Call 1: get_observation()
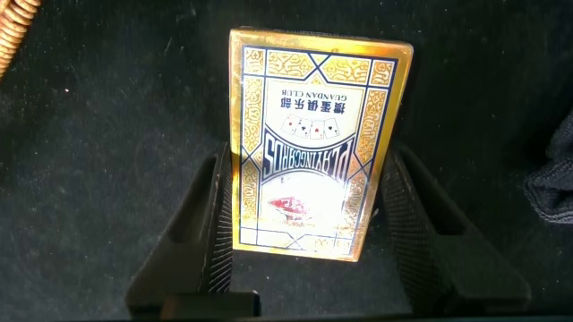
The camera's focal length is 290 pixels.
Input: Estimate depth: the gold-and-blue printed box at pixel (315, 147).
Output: About 11.2 cm.
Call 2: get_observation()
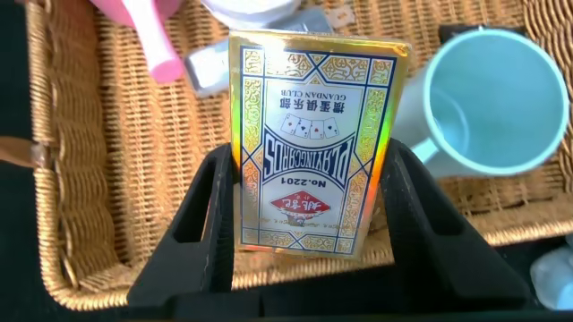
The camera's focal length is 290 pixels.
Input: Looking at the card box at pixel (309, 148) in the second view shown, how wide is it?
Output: About 5.6 cm.
